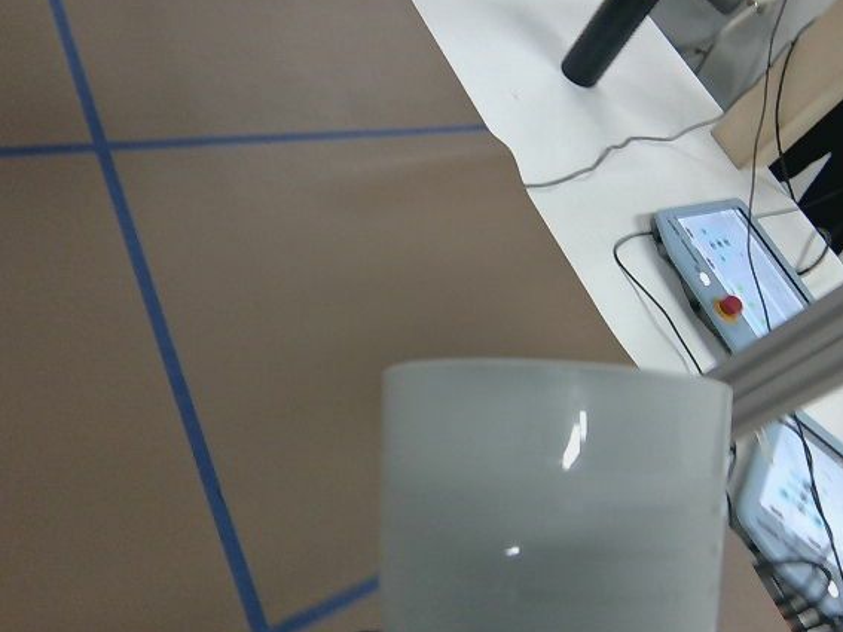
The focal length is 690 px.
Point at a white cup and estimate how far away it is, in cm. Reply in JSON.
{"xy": [553, 489], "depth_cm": 10.5}
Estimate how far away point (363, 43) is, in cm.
77.4
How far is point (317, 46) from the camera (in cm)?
73.6
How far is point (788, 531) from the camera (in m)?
0.75
